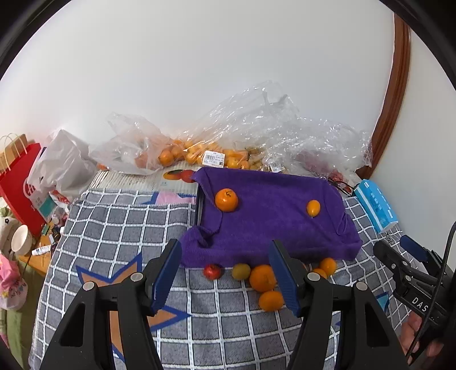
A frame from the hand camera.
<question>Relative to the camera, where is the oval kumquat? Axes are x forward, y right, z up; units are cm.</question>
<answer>(33.8, 18.7, -2.2)</answer>
